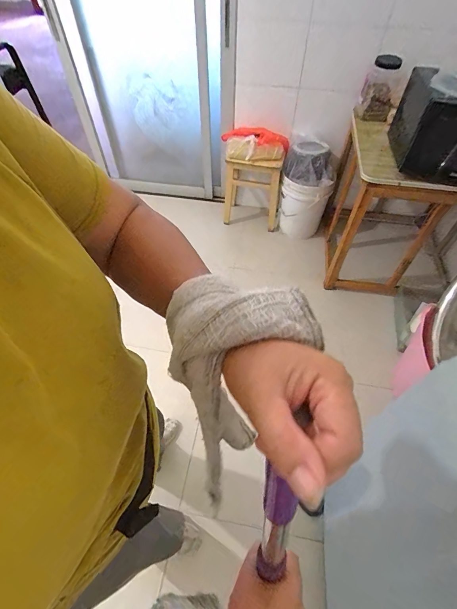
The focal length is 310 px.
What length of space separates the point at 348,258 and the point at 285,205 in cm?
47.9

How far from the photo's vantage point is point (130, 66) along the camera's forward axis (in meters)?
1.705

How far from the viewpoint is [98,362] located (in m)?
0.229

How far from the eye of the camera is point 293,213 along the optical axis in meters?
1.810

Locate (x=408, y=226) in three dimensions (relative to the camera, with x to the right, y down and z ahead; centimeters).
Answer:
(103.1, -44.4, 178.7)

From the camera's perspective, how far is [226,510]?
108.1 centimetres

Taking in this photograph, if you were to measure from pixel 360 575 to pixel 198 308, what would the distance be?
40.07 inches

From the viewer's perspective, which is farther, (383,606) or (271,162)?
(271,162)

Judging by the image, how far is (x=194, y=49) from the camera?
159.6 centimetres

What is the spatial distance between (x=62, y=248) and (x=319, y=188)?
1.647 meters

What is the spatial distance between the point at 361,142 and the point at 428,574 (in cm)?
149.5

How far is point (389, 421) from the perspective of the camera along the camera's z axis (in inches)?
30.53

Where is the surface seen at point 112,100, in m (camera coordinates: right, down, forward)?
(-0.672, -1.183, 1.808)

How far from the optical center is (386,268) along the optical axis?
5.444ft

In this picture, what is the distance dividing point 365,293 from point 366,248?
298 millimetres

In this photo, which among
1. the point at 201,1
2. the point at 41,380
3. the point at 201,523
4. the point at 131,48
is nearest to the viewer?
the point at 41,380

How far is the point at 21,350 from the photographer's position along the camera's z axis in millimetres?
173

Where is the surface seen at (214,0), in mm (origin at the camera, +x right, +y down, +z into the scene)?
(-68, -1422, 1457)

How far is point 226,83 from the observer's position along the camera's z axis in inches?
65.15

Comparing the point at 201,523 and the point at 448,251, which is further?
the point at 448,251

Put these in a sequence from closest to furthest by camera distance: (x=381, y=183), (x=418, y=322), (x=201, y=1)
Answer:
(x=381, y=183) → (x=418, y=322) → (x=201, y=1)

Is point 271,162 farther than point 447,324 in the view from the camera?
Yes

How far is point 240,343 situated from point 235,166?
1.743m
